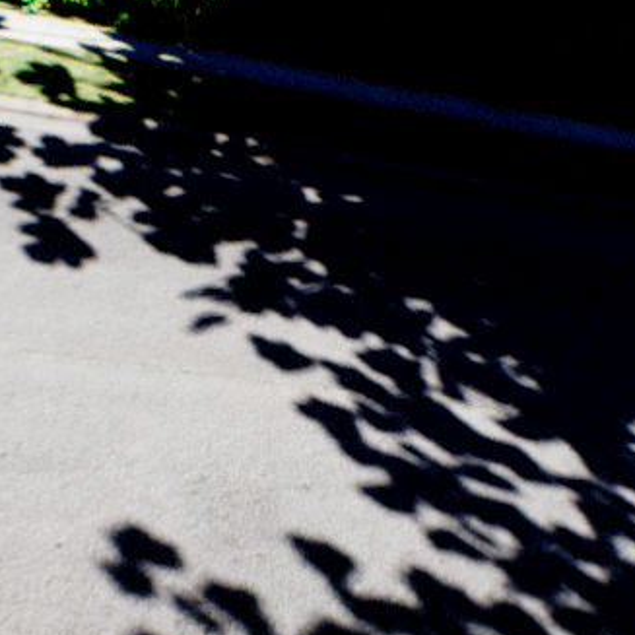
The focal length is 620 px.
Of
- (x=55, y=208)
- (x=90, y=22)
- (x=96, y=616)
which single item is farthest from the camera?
(x=90, y=22)

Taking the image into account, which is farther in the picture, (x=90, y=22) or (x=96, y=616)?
(x=90, y=22)

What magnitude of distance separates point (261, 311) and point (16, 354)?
2342 mm

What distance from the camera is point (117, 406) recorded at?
16.0ft

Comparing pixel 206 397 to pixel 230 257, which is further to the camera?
pixel 230 257

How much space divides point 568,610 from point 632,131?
10601 millimetres

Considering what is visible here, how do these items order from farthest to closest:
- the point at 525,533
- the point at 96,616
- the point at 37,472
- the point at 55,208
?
the point at 55,208 > the point at 525,533 > the point at 37,472 > the point at 96,616

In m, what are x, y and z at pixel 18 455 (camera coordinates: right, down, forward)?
(-2.22, 1.03, 4.31)

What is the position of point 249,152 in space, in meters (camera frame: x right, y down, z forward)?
(-0.98, -2.17, 8.88)

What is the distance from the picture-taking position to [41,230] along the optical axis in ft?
21.2

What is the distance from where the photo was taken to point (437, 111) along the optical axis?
37.0 feet

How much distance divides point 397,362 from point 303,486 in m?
1.88

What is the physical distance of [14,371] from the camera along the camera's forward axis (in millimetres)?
4906

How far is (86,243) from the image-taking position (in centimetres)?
645

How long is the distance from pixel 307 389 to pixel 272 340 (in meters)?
0.67

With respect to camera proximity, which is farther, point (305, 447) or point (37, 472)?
point (305, 447)

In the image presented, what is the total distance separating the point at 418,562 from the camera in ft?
14.6

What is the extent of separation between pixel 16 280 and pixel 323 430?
3.23 metres

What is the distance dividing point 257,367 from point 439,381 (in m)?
1.78

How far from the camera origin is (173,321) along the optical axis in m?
5.85

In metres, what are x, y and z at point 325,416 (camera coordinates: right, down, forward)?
(0.05, 0.89, 5.37)

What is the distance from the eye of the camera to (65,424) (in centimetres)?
462

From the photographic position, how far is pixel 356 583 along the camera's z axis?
4.19 m
